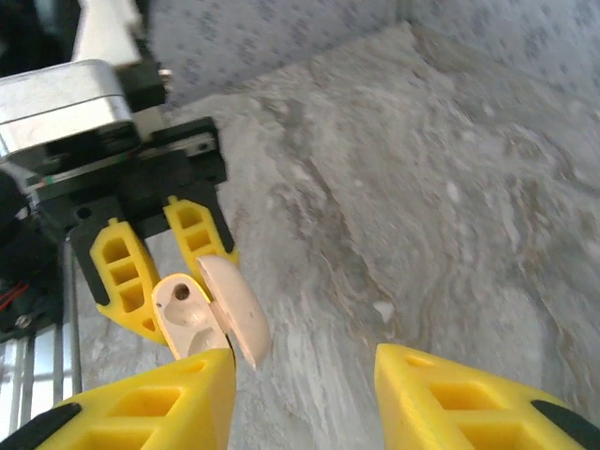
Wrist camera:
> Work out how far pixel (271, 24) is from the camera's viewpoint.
Depth: 69.9 centimeters.
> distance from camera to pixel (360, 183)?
It's 47.0 centimeters away.
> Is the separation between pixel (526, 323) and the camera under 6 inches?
no
